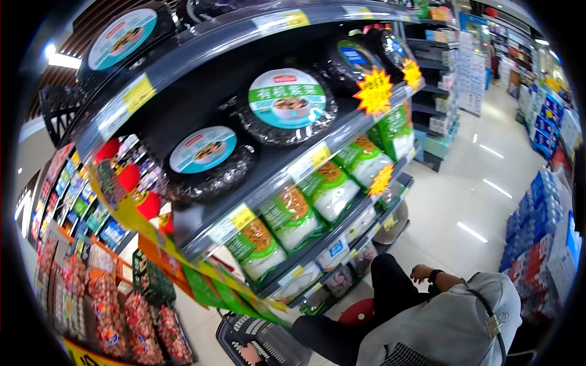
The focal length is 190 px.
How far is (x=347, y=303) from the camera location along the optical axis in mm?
951

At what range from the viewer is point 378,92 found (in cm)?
38.1

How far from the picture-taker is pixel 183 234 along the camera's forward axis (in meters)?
0.289

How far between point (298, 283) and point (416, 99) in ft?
5.249

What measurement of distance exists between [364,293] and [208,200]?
1084 millimetres

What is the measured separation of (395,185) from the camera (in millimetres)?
801

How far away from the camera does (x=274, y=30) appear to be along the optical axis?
180 millimetres

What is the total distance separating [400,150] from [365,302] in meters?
0.652

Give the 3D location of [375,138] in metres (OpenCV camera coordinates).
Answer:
(0.286, -0.198, 0.675)

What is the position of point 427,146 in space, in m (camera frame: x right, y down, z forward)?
(1.169, -0.404, 1.439)

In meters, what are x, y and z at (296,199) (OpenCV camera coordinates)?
(-0.016, 0.028, 0.517)

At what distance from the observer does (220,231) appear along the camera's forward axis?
28.8cm

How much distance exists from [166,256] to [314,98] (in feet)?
1.245

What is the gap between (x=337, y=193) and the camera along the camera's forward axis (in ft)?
1.868

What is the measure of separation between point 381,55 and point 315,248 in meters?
0.657

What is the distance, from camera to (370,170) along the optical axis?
61.2 cm

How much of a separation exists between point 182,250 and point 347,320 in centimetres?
72.2

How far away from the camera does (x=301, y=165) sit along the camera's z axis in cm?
33.9
